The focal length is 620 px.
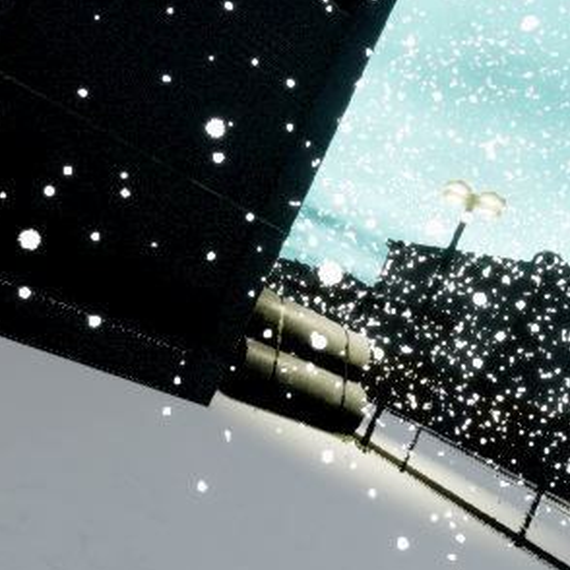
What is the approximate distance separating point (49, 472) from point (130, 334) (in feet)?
26.3

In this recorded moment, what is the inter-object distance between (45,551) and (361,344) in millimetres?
18597

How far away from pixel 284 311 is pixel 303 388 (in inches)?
108

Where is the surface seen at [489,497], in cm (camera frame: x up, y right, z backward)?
(-815, 785, -2337)

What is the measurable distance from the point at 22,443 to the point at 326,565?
4400 mm

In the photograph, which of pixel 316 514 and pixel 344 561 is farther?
pixel 316 514

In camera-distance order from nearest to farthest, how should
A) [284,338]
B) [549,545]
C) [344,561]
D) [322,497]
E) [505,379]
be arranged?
[344,561] < [322,497] < [549,545] < [284,338] < [505,379]

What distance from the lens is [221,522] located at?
27.3 feet

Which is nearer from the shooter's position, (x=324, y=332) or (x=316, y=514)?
(x=316, y=514)

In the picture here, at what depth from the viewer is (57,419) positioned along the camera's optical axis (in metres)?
9.57

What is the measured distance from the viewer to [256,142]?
16106mm

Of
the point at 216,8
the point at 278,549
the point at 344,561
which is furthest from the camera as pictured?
the point at 216,8

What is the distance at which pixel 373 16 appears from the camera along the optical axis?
1692 cm

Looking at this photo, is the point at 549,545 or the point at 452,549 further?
the point at 549,545

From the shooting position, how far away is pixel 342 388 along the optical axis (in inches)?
868

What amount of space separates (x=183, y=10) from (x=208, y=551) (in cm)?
1219

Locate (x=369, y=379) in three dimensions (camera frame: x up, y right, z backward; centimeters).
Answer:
(-930, 833, -6040)

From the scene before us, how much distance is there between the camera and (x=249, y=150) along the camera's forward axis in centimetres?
1604

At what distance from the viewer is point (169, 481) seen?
9033 mm

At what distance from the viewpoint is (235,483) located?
10451mm

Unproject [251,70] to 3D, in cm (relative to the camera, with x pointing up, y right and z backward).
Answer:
(534, -83, -1572)

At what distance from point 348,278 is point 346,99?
5215cm

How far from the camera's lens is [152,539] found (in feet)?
22.3
